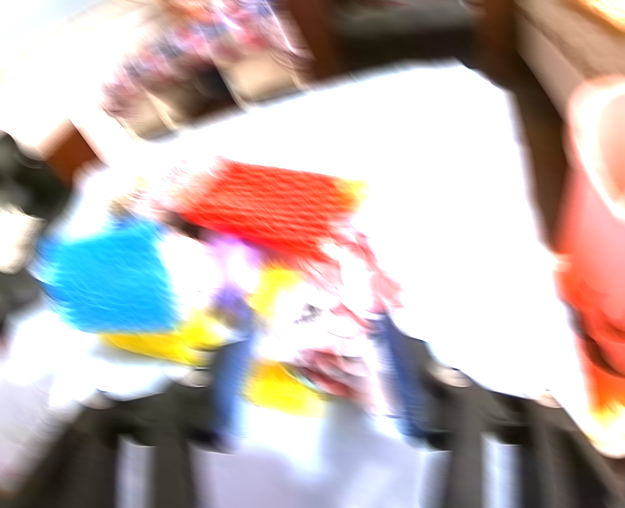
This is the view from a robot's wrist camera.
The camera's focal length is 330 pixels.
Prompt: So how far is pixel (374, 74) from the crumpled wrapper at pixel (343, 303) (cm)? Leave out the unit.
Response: 130.0

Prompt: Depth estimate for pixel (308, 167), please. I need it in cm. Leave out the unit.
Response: 26.5

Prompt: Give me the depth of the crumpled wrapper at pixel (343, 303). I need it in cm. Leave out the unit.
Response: 12.5

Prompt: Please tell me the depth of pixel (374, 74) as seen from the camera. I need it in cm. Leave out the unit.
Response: 117.2

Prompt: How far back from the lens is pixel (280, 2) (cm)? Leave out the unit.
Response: 100.5

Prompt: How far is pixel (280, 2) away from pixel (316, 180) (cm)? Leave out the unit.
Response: 122.4

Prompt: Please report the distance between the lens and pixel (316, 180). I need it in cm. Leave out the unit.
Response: 20.6

